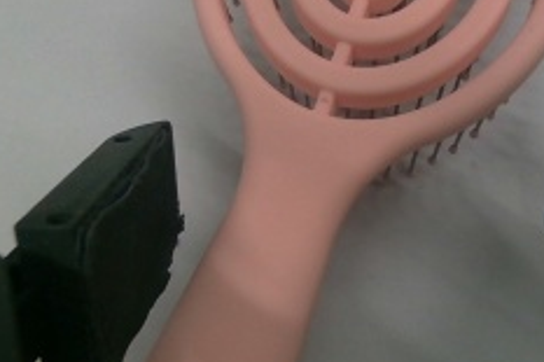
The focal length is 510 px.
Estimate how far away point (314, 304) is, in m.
0.083
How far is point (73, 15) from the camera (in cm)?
13.1
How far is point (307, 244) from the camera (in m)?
0.085
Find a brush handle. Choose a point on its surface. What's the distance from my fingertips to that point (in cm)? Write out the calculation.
Where the fingertips would meet: at (358, 155), depth ≈ 11.2 cm
Brush handle: at (227, 346), depth ≈ 7.8 cm
Ahead = object depth - fingertip depth = 7.8 - 11.2 = -3.4 cm
Right of the fingertips ≈ -2.3 cm
Down from the fingertips ≈ 2.7 cm
Distance = √(ahead² + right² + down²) = √((-3.4)² + (-2.3)² + 2.7²) = 4.9 cm
